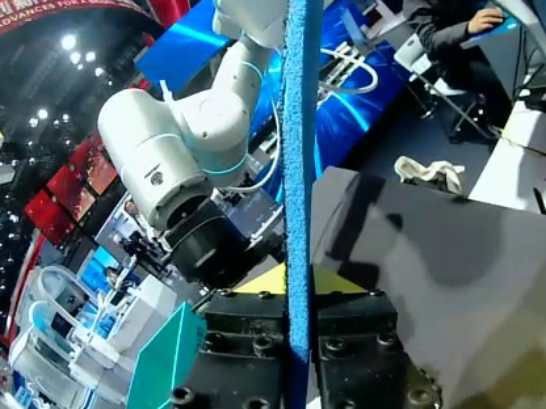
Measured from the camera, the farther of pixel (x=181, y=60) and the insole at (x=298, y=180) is pixel (x=181, y=60).
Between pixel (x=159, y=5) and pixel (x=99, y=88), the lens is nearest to pixel (x=159, y=5).
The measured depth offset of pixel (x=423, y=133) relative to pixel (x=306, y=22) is 1.89 m.
